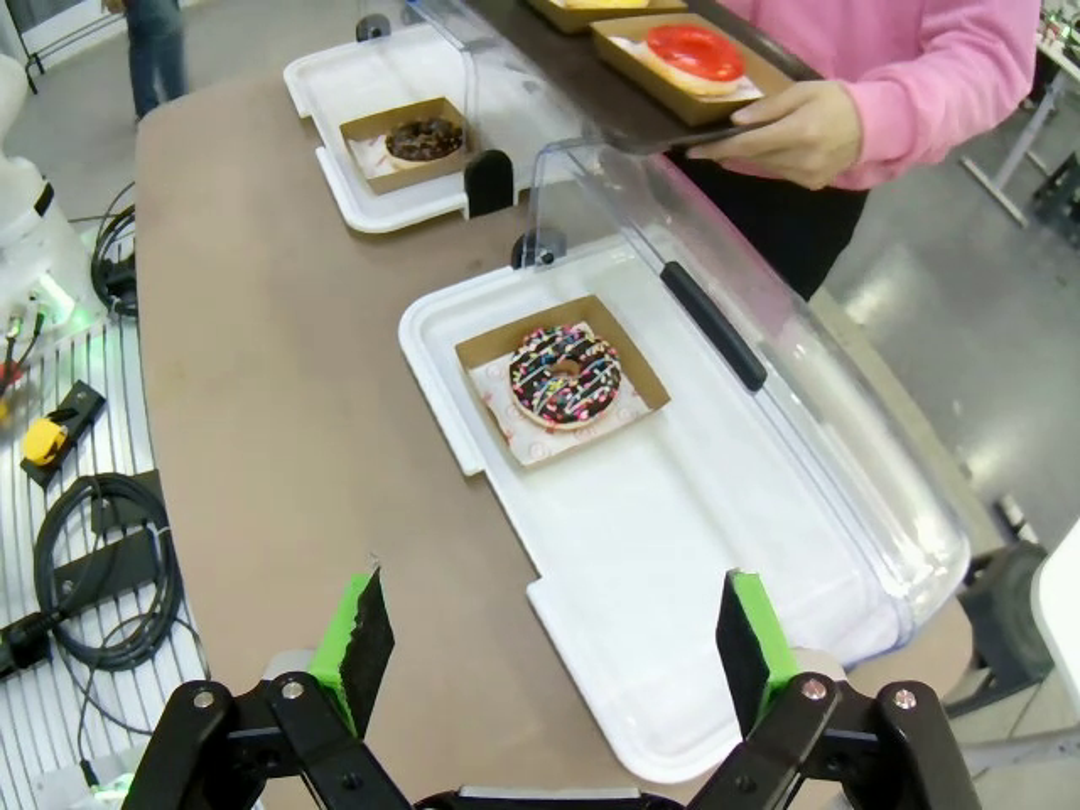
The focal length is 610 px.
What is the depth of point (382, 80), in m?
0.773
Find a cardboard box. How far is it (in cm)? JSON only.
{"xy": [696, 110], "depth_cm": 40.9}
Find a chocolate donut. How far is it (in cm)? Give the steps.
Position in the image: (564, 370)
Edges: (510, 378), (620, 378)
Size in pixels = 620 - 510 = 110 px
True size ≈ 9.1 cm
Distance = focal length × true size / size in pixels = 610 × 9.1 / 110 = 50.5 cm
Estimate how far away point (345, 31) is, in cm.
233.0
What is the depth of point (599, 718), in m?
0.390
